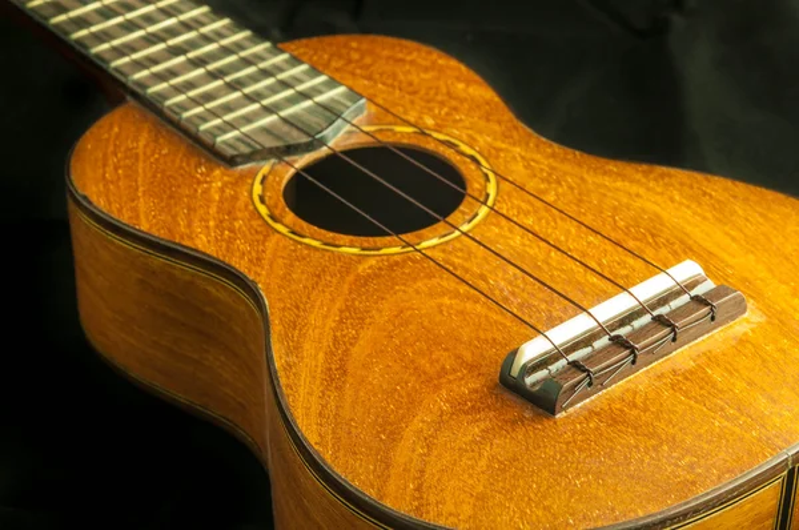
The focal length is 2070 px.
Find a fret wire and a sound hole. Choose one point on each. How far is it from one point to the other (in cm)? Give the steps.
Fret wire: pixel (248, 89), depth ≈ 54.1 cm
Sound hole: pixel (374, 192), depth ≈ 54.2 cm
Difference across the image ≈ 4.3 cm
Depth difference = 54.2 - 54.1 = 0.1 cm
Total distance = sqrt(difference across the image^2 + depth difference^2) = sqrt(4.3^2 + 0.1^2) = 4.3 cm
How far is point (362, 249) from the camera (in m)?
0.48
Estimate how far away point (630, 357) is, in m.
0.44
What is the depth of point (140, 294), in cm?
51.1
